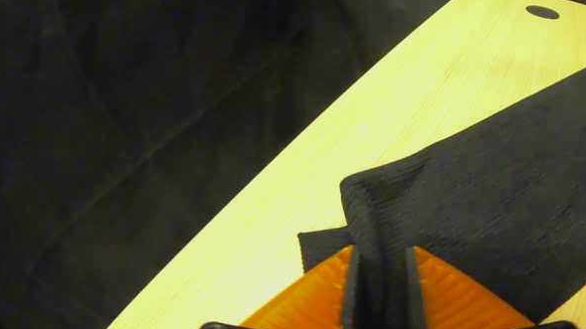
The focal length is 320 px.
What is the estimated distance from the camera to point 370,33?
0.688 metres

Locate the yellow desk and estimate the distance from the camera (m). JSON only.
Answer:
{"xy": [388, 126], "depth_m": 0.214}

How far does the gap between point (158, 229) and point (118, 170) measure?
0.150m

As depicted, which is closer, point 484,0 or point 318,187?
point 318,187

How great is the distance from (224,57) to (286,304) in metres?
0.509

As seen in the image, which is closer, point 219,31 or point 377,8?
point 219,31

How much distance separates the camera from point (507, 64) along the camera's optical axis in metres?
0.225

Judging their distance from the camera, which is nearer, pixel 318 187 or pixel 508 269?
pixel 508 269

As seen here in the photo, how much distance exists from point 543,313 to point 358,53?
0.782 meters

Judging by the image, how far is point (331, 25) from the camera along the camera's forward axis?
2.299 ft

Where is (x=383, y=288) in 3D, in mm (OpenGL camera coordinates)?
(33, -59, -118)

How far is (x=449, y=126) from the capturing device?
0.649 ft

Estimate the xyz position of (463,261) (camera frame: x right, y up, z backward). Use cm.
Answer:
(7.5, -5.5, -12.6)

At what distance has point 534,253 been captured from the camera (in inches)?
4.52

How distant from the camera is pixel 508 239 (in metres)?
0.125

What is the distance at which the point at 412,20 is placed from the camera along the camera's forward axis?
1.945 ft

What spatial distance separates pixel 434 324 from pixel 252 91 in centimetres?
58.3

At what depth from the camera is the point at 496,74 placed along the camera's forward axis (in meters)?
0.220
